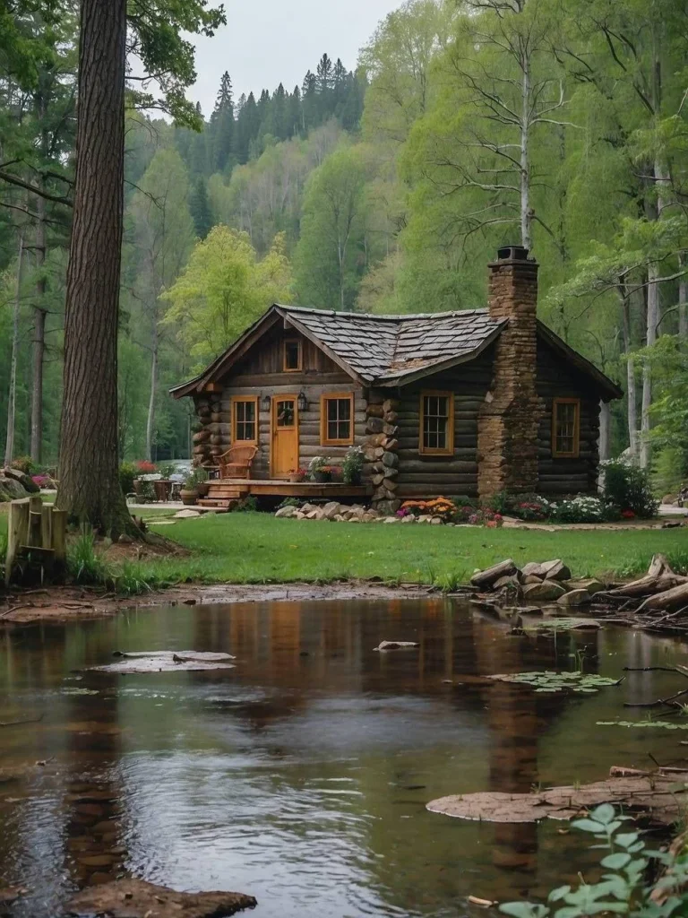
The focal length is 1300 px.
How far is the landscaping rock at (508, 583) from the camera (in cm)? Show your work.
Endpoints: (492, 586), (519, 580)
True size ≈ 31.7 cm
Size in the image = √((519 − 492)² + (586 − 580)²) = 28 px
Depth = focal length × true size ÷ size in the image = 1300 × 31.7 ÷ 28 = 1471.8 cm
